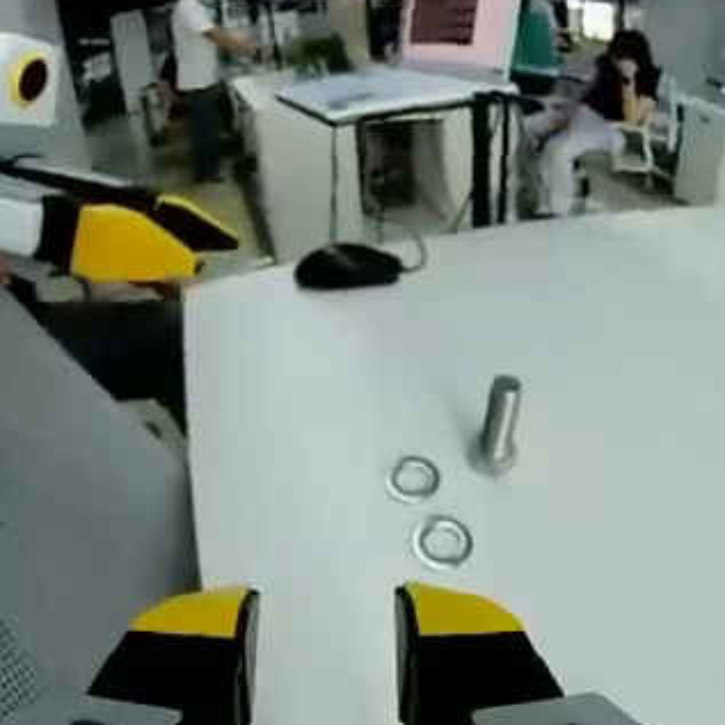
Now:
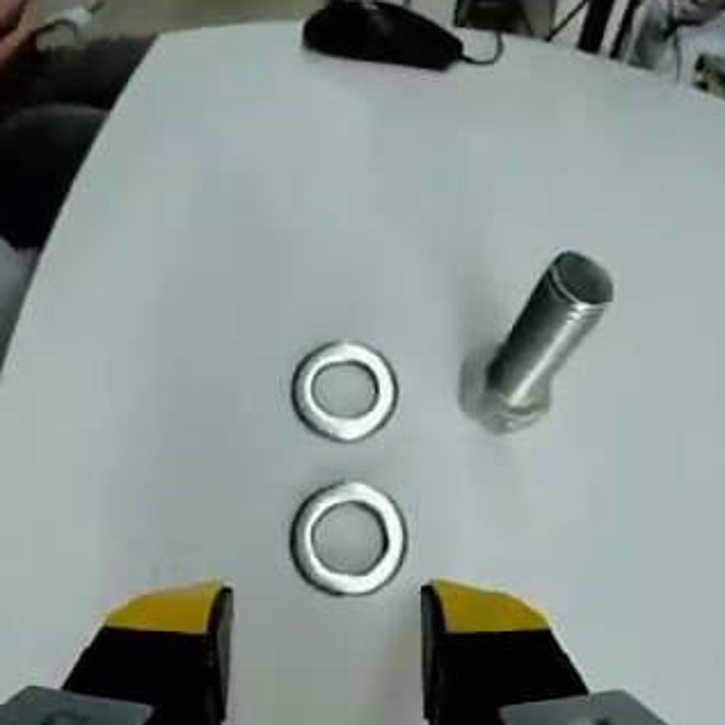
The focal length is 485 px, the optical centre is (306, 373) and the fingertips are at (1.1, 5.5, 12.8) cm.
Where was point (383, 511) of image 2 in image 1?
[453, 526]
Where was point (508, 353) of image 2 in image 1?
[487, 432]
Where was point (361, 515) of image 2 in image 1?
[444, 533]
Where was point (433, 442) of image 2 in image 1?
[465, 489]
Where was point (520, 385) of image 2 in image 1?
[497, 446]
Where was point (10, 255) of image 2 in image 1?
[168, 453]
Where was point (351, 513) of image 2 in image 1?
[439, 533]
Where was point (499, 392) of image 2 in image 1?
[489, 453]
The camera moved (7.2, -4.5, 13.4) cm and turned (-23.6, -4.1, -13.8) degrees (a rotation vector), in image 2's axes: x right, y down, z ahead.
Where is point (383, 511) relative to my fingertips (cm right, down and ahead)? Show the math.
Match in image 1: (453, 526)
Lens distortion: too large to triangulate
Depth by eye: about 14.6 cm
Right of the camera: about 2.4 cm
Down from the camera: about 4.3 cm
Offset = (right, down, depth) - fingertips = (2.4, 4.3, 14.6) - (1.1, 5.5, 12.8) = (1.3, -1.2, 1.8) cm
Would closing now pinch that exact spot? no
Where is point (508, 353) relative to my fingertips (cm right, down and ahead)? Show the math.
Match in image 1: (487, 432)
Lens distortion: too large to triangulate
Depth by eye: about 13.7 cm
Right of the camera: about 6.1 cm
Down from the camera: about -0.6 cm
Offset = (right, down, depth) - fingertips = (6.1, -0.6, 13.7) - (1.1, 5.5, 12.8) = (5.0, -6.1, 0.9) cm
Would closing now pinch that exact spot? no
